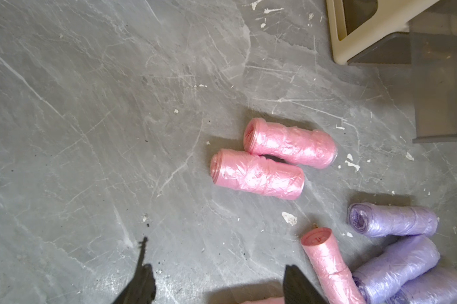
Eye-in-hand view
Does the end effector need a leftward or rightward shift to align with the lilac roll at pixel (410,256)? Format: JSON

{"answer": "right"}

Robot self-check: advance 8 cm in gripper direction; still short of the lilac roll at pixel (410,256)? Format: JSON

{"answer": true}

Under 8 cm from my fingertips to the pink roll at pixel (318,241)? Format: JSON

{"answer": false}

